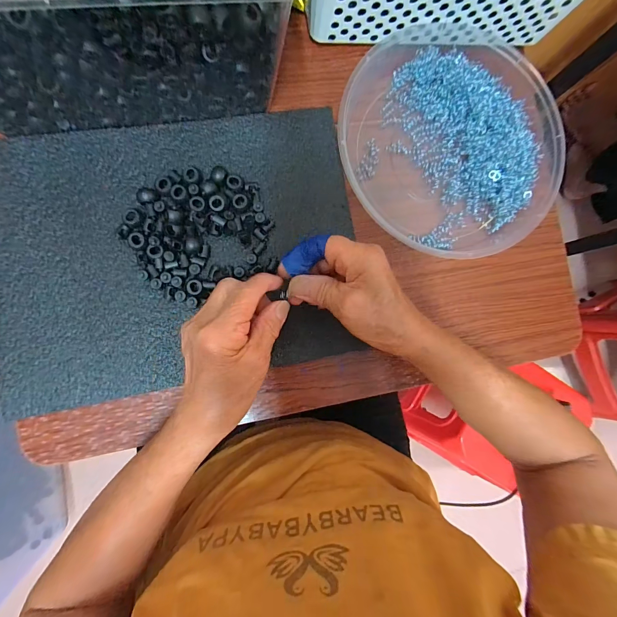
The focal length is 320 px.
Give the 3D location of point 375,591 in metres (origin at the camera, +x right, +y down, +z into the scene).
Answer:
(0.043, 0.179, 0.200)

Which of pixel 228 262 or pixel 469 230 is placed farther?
pixel 469 230

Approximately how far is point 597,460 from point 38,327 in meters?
0.486

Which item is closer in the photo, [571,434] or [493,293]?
[571,434]

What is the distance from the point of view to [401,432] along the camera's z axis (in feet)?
1.553

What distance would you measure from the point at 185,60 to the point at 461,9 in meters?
0.270

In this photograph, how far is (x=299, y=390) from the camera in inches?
12.35

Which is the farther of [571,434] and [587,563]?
[571,434]

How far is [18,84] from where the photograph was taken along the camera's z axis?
9.12 inches

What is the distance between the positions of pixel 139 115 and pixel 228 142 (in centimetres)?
8.1

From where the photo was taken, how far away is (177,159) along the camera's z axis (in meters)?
0.305

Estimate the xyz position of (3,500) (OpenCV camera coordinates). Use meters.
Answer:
(-0.652, 0.410, 0.676)

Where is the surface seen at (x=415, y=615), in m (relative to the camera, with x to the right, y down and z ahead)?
(0.063, 0.180, 0.185)

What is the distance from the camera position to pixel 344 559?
0.734 feet

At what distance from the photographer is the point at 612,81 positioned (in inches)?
31.14

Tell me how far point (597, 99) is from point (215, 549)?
126.7cm

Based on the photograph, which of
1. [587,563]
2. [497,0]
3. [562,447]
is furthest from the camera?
[497,0]

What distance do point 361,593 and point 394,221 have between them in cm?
31.1

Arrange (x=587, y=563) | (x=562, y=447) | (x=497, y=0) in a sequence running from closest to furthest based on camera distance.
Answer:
1. (x=587, y=563)
2. (x=562, y=447)
3. (x=497, y=0)

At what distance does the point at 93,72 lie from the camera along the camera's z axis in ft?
0.768

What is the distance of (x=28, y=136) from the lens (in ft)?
0.940

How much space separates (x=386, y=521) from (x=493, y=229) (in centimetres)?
30.6

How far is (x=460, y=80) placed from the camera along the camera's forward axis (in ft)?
1.081
